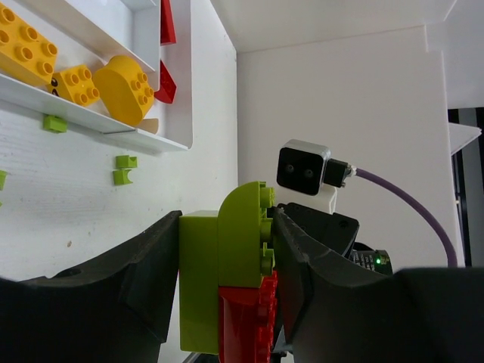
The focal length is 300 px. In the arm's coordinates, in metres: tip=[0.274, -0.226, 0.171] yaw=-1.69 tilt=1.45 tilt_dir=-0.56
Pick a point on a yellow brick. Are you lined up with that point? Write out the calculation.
Yellow brick: at (27, 54)
Where the gripper would land if lowered vertically: left of the image
Offset right in the image ≈ -0.013 m (as if seen from straight overhead; perspective puts the point's pixel right of the landing spot)
Offset up in the image ≈ 0.117 m
Image right, in the arm's axes = (cos(yaw), sin(yaw)) = (cos(-1.69), sin(-1.69)) = (-0.119, -0.993)
Image up, in the arm's axes = (-sin(yaw), cos(yaw)) = (0.993, -0.119)
Move = offset right × image right + offset up × image up = -0.013 × (-0.119, -0.993) + 0.117 × (0.993, -0.119) = (0.118, -0.001) m
Target = tip + move = (0.274, -0.226) + (0.118, -0.001) = (0.392, -0.227) m
Distance to move = √(0.118² + (-0.001)²) = 0.118 m
Lined up (within 0.02 m)? 0.118 ≥ 0.02, so no
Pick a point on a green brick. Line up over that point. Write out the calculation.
Green brick: at (199, 271)
Where the gripper would land if lowered vertically: left of the image
Offset right in the image ≈ -0.021 m (as if seen from straight overhead; perspective puts the point's pixel right of the landing spot)
Offset up in the image ≈ -0.025 m
Image right, in the arm's axes = (cos(yaw), sin(yaw)) = (cos(-1.69), sin(-1.69)) = (-0.119, -0.993)
Image up, in the arm's axes = (-sin(yaw), cos(yaw)) = (0.993, -0.119)
Move = offset right × image right + offset up × image up = -0.021 × (-0.119, -0.993) + (-0.025) × (0.993, -0.119) = (-0.022, 0.024) m
Target = tip + move = (0.274, -0.226) + (-0.022, 0.024) = (0.252, -0.202) m
Distance to move = √((-0.022)² + 0.024²) = 0.033 m
Lined up to begin with (within 0.02 m)? 0.033 ≥ 0.02, so no
